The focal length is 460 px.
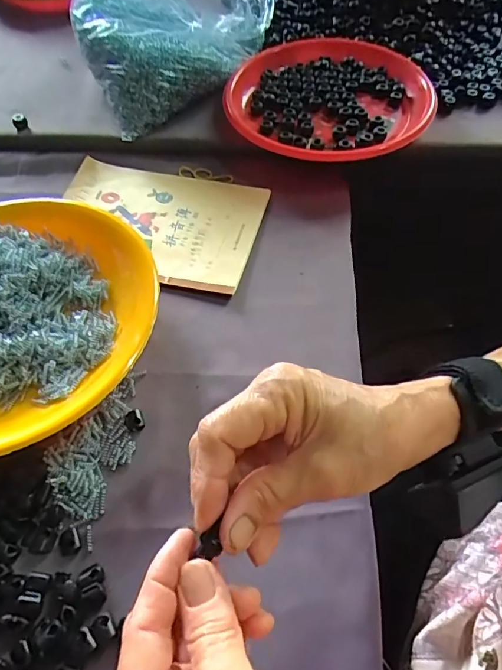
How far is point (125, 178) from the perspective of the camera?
1.664 feet

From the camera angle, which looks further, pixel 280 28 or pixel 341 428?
pixel 280 28

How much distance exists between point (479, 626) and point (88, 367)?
1.007 feet

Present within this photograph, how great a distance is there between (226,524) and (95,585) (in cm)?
14.5

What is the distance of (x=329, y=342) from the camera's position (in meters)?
0.390

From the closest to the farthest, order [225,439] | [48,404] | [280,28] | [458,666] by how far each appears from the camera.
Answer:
[225,439] < [458,666] < [48,404] < [280,28]

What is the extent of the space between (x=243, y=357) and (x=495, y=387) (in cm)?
20.3

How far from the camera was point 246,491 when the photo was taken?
0.203 meters

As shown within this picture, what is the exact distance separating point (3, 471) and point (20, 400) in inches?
2.05

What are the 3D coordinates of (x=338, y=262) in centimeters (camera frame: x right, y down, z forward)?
(8.2, -6.8, 43.2)

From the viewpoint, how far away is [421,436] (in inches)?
8.39

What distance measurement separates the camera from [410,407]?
0.215 meters

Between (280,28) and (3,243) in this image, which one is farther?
(280,28)

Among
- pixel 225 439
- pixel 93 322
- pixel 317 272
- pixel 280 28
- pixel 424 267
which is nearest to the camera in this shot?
pixel 225 439

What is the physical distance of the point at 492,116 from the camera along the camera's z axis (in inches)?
20.89

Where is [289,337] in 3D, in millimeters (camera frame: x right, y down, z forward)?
(33, 2, 396)

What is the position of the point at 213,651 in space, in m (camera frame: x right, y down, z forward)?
(-0.013, 0.113, 0.168)

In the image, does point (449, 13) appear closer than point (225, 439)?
No

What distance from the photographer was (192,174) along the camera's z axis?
510 millimetres

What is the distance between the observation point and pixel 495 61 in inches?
22.73

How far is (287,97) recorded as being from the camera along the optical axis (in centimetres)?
53.9

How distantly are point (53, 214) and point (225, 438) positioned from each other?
0.332 metres

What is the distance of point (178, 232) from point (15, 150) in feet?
0.776
